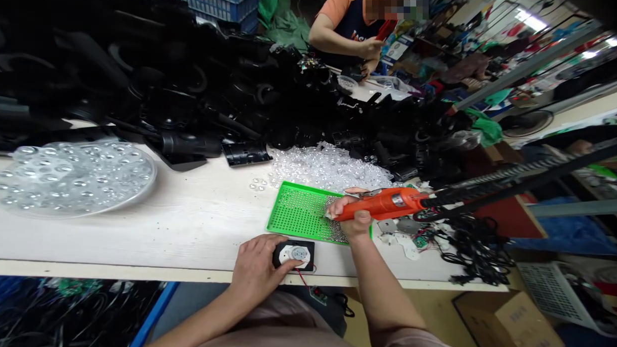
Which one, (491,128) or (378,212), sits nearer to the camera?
(378,212)

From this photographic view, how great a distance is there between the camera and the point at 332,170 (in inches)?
16.54

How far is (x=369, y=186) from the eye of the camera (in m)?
0.454

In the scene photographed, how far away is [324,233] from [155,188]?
0.385 metres

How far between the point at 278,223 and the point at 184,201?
0.678ft

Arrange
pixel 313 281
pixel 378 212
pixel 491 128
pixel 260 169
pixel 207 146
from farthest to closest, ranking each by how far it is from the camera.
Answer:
1. pixel 491 128
2. pixel 260 169
3. pixel 207 146
4. pixel 313 281
5. pixel 378 212

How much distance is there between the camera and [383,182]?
1.605ft

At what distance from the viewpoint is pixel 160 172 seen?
32.2cm

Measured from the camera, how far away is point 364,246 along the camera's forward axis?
27.5 centimetres

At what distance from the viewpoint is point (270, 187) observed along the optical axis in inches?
15.56

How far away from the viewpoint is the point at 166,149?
0.294 metres

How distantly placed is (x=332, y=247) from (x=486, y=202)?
608mm

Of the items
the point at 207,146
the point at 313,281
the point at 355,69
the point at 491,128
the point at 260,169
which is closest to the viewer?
the point at 313,281

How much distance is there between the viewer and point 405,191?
186 millimetres

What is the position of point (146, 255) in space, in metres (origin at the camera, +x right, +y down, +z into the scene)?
(-0.278, 0.187, 0.253)

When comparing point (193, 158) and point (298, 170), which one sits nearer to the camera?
point (193, 158)

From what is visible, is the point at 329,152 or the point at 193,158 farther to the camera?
the point at 329,152

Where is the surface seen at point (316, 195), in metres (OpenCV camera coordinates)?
(0.020, 0.075, 0.412)

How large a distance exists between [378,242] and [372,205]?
0.944 ft

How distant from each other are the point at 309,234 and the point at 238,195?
200 mm

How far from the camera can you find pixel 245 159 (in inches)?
16.25

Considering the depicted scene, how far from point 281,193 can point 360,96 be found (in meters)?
0.788

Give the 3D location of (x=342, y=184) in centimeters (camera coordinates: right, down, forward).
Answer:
(8.6, 3.9, 41.4)
